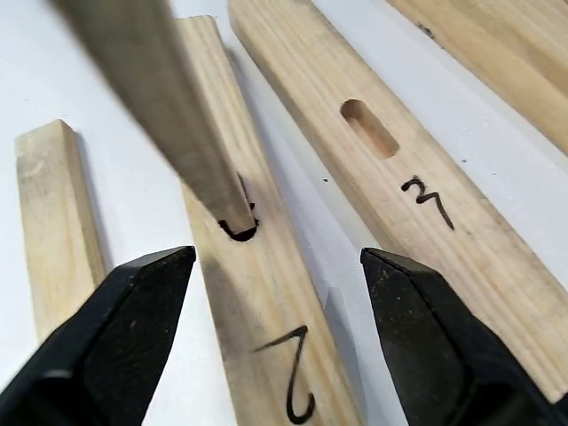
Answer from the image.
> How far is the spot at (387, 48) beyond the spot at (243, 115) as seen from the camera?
1.3 in
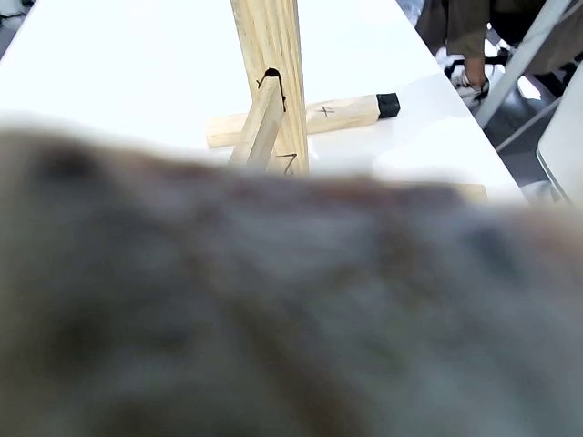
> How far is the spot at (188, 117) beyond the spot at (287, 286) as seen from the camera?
11.4 in
